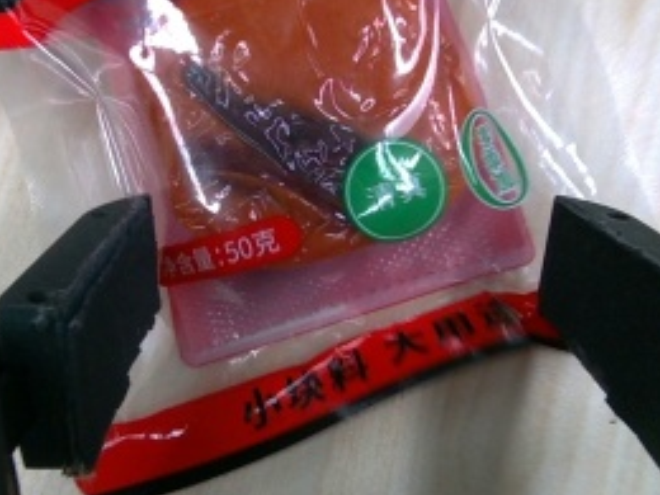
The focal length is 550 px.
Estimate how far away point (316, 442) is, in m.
0.106
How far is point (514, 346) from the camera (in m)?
0.107
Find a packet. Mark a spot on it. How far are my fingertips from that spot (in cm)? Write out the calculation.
Where the fingertips would meet: pixel (349, 232), depth ≈ 11.4 cm
Packet: pixel (262, 59), depth ≈ 8.4 cm
Forward = object depth - fingertip depth = 8.4 - 11.4 = -3.0 cm
Right of the fingertips ≈ -1.6 cm
Down from the fingertips ≈ -2.8 cm
Straight-line distance = sqrt(forward^2 + right^2 + down^2) = sqrt((-3.0)^2 + (-1.6)^2 + (-2.8)^2) = 4.4 cm
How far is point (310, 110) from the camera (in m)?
0.081
